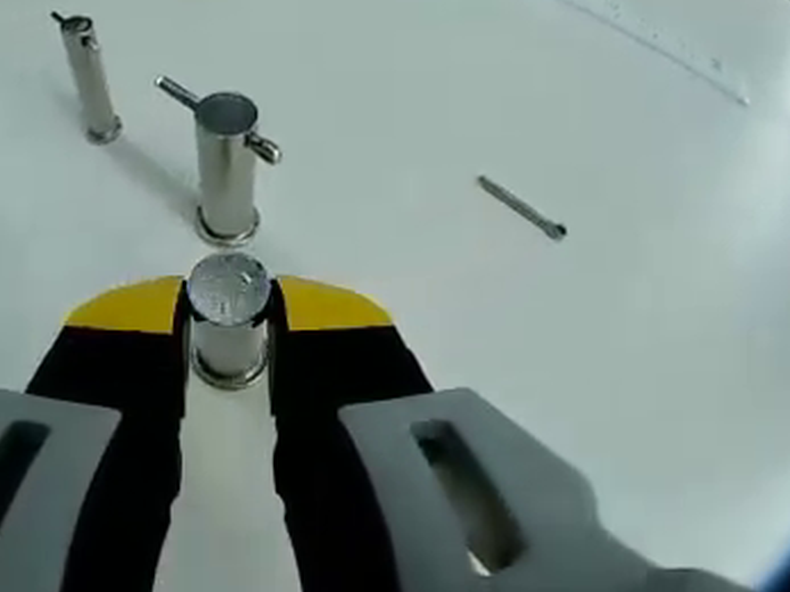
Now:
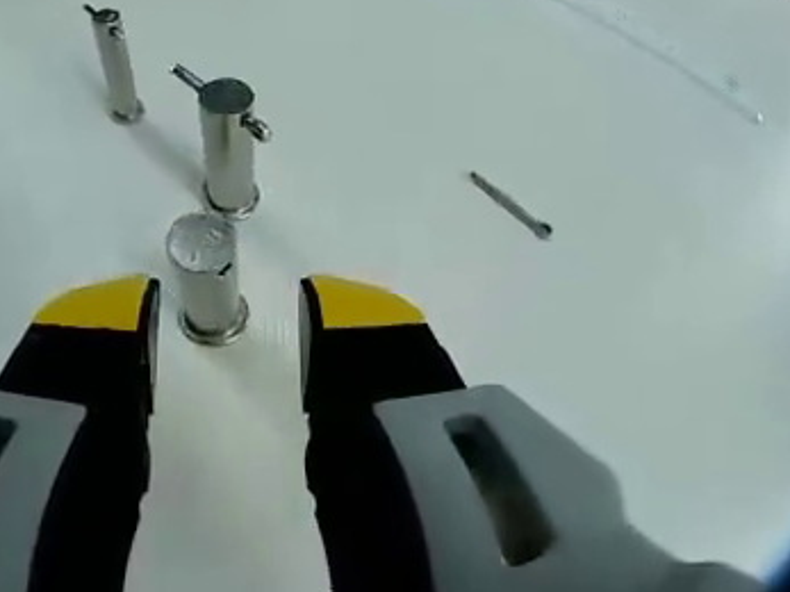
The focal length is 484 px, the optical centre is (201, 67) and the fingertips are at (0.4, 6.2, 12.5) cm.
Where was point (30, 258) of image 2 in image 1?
[8, 296]
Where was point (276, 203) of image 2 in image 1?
[278, 224]
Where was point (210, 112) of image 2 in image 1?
[208, 132]
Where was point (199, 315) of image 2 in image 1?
[219, 360]
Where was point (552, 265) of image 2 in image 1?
[561, 266]
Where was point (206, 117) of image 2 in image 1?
[202, 136]
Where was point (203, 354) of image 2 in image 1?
[220, 395]
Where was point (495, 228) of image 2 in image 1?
[508, 234]
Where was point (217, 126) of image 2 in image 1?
[216, 147]
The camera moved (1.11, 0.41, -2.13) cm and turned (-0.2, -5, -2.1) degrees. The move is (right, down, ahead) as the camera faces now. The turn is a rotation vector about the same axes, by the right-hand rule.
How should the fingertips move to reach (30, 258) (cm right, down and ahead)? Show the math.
Match in image 1: (8, 296)
Lens distortion: too large to triangulate
Estimated depth ≈ 18.7 cm
Right of the camera ≈ -7.3 cm
Down from the camera ≈ 8.2 cm
From the fingertips = (right, down, depth) − fingertips = (-7.3, 8.2, 18.7) − (0.4, 6.2, 12.5) = (-7.7, 2.0, 6.2) cm
Would the fingertips close on that exact spot? no
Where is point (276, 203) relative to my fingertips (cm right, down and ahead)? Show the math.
Match in image 1: (278, 224)
Lens distortion: small
With the camera's turn undone = (278, 224) rotated by (0.2, 5, 2.1) degrees = (316, 228)
Parallax in x = 316 − 276 = 40 px
Pixels from centre = 316 − 201 = 115 px
Depth = (focal length × move right − pixels from centre × move ahead) / parallax = (484 × 1.11 − 115 × (-2.13)) / 40 = (537.24 − (-244.95)) / 40 = 782.19 / 40 = 19.6 cm
Right of the camera ≈ 3.2 cm
Down from the camera ≈ 5.7 cm
From the fingertips = (right, down, depth) − fingertips = (3.2, 5.7, 19.6) − (0.4, 6.2, 12.5) = (2.8, -0.5, 7.1) cm
Would the fingertips close on that exact spot? no
